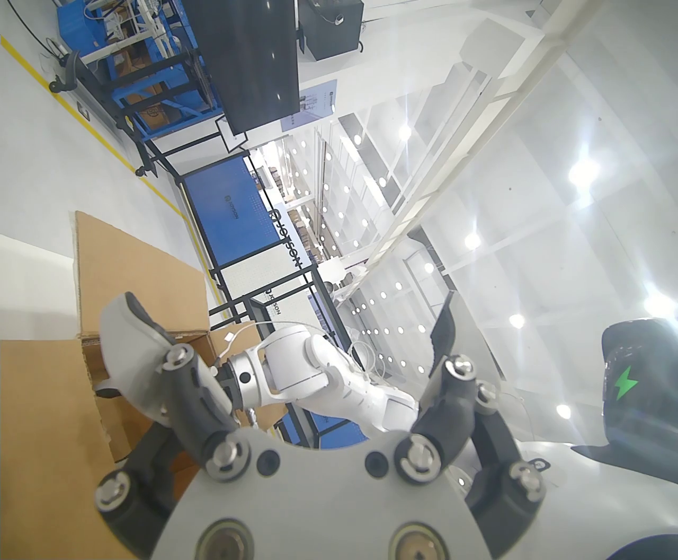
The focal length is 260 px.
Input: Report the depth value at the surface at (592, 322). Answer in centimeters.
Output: 368 centimetres.
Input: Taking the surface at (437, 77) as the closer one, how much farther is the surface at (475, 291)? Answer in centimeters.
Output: 138 centimetres.
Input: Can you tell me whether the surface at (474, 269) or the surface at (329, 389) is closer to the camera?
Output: The surface at (329, 389).
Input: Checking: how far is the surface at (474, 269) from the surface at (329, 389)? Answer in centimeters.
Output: 567 centimetres.
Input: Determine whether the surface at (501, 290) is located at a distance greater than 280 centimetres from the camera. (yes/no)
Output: Yes.
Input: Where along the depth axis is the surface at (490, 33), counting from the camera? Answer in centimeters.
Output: 313 centimetres.
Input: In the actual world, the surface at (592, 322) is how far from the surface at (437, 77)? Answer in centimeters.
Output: 455 centimetres.
